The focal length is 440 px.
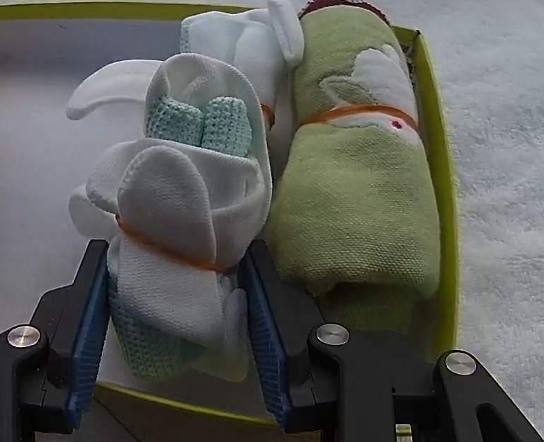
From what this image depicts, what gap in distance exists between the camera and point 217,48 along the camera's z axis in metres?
0.139

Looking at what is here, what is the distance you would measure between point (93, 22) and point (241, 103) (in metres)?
0.120

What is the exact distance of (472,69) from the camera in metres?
0.195

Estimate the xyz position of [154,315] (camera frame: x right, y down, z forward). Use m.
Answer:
(-0.026, 0.022, 0.097)

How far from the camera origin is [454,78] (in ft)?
0.630

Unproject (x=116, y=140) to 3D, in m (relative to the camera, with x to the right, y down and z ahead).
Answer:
(-0.063, -0.032, 0.168)

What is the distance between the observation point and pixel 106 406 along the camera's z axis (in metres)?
0.125

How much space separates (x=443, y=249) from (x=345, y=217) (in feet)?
0.122

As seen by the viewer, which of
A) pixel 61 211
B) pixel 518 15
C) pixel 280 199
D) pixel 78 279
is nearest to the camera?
pixel 78 279

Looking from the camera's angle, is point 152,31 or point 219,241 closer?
point 219,241

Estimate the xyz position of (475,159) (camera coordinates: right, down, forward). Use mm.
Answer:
(90, -22, 175)

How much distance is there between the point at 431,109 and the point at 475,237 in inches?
2.07

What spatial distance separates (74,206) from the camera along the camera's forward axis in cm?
14.8

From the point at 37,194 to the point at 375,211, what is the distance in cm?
12.6

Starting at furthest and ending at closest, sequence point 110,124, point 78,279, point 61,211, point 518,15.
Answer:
point 518,15 > point 110,124 > point 61,211 > point 78,279

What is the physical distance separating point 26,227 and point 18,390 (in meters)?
0.103

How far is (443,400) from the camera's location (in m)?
0.071

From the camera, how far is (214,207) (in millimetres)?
99

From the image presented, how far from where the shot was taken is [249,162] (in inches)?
3.99

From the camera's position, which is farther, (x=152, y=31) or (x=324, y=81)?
(x=152, y=31)

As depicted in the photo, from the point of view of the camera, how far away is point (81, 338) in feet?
0.254

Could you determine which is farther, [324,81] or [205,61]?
[324,81]

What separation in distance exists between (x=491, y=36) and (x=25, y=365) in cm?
25.6
